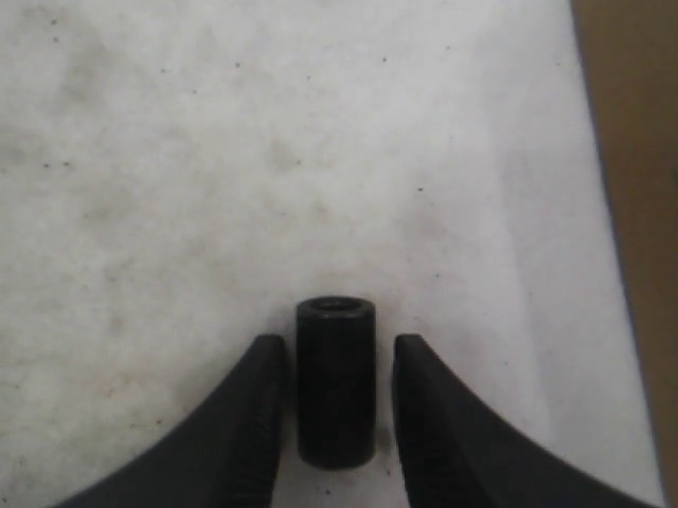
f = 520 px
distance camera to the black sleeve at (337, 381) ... 10 centimetres
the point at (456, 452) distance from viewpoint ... 7 centimetres
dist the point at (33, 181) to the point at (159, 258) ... 3 centimetres
